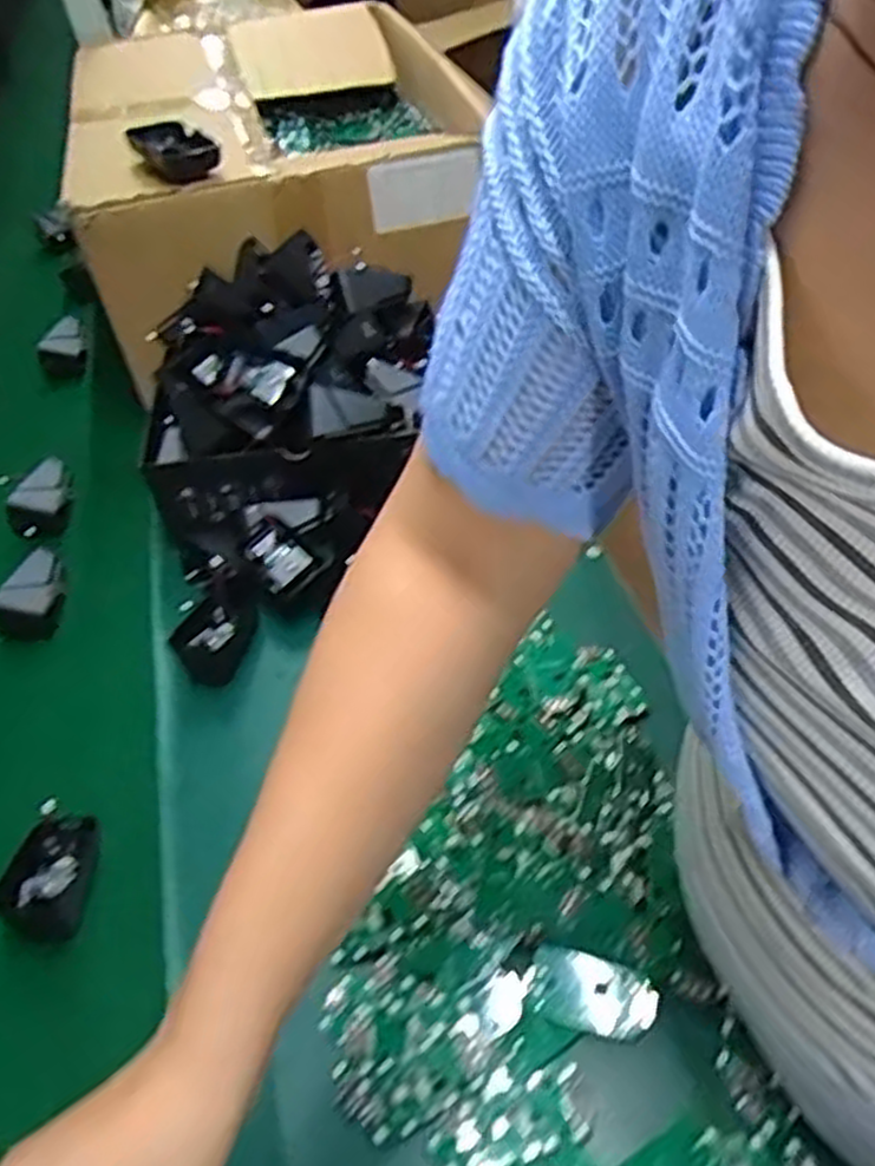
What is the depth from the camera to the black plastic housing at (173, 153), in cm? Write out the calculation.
Edge pixels: (131, 149), (220, 149)
Physical size across the view ≈ 7.7 cm
Size in pixels = 220 - 131 = 89 px
Focal length ≈ 910 px
Depth = focal length · physical size / size in pixels = 910 · 7.7 / 89 = 78.7 cm
